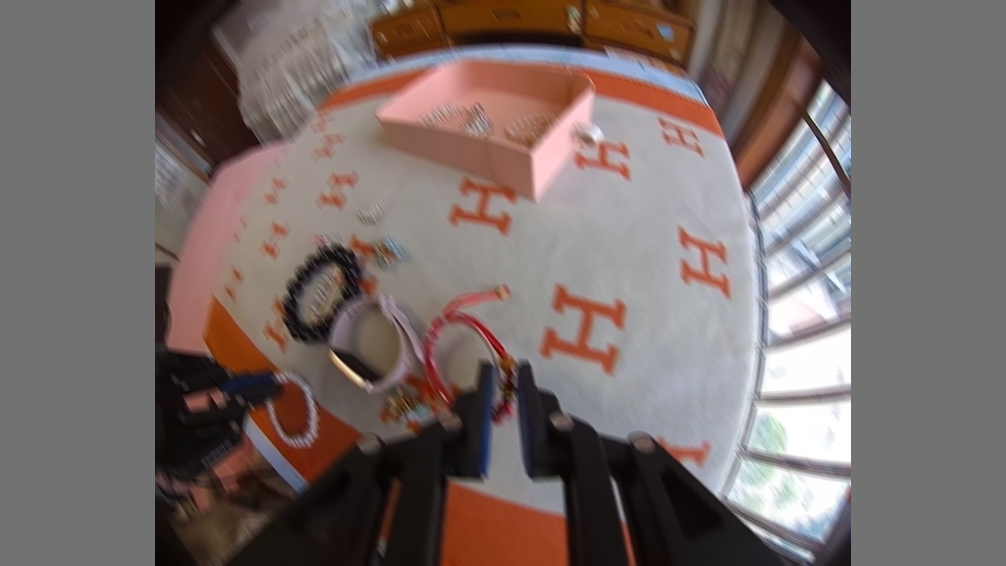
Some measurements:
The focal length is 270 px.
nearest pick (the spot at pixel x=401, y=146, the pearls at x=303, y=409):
The pearls at x=303, y=409
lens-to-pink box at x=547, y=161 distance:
165 mm
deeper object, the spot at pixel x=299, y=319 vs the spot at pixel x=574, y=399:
The spot at pixel x=299, y=319
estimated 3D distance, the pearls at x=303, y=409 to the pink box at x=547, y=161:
276 mm
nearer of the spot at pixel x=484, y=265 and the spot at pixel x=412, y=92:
The spot at pixel x=484, y=265
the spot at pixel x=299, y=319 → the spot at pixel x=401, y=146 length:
192 mm
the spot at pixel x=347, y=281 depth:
180 mm
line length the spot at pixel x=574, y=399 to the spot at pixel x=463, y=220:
145 mm
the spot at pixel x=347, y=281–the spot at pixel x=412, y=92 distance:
206 mm
